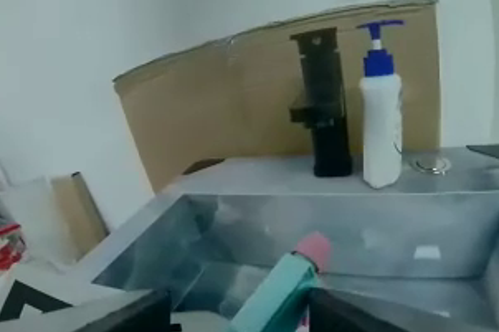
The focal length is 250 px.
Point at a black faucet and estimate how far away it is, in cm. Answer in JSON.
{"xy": [319, 121], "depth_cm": 17.7}
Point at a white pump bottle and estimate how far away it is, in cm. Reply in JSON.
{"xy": [380, 121], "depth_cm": 22.4}
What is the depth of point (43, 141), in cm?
79.4
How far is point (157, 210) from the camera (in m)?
0.328
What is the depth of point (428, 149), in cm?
31.0
